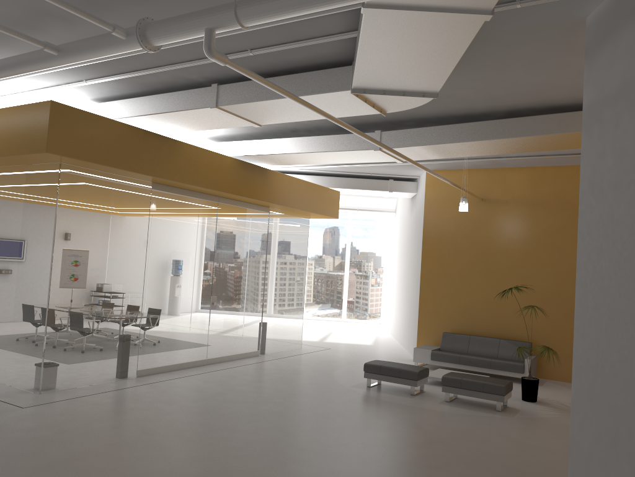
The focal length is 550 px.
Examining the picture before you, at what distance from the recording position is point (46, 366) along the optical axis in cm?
779

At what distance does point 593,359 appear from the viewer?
15.1ft

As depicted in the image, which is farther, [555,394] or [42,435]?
[555,394]

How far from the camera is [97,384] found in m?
8.50

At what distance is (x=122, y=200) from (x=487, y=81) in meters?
5.77

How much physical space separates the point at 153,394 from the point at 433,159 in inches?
291

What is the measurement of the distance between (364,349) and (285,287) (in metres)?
2.80

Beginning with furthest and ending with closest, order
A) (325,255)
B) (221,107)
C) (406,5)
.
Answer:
1. (325,255)
2. (221,107)
3. (406,5)

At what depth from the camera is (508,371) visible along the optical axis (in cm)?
1086

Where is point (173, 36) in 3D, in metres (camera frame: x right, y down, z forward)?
(-1.27, -1.78, 4.86)

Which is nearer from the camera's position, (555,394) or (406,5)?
(406,5)

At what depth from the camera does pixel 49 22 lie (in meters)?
6.02

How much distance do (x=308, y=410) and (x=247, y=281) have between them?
4.40 meters

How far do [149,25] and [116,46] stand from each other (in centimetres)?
48

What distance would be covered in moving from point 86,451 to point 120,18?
4500mm

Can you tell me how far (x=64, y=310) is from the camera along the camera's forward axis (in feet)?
26.3

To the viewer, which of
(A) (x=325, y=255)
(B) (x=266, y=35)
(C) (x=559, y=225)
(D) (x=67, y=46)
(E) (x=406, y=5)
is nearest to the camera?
(E) (x=406, y=5)

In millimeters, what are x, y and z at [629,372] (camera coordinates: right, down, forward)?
(2297, 983, 4045)

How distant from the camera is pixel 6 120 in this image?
7707 mm

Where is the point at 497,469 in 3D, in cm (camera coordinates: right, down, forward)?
(193, 246, 588)

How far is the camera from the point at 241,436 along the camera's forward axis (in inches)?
253

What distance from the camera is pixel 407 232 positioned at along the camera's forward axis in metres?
15.5

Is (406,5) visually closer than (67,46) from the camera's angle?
Yes
